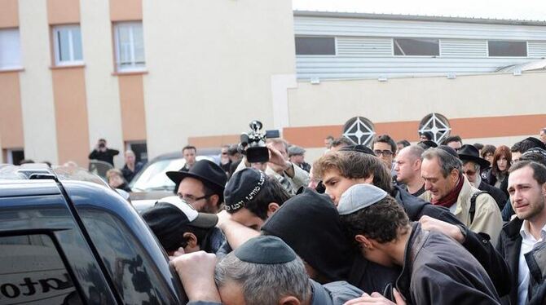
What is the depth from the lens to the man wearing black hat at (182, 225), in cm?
252.5
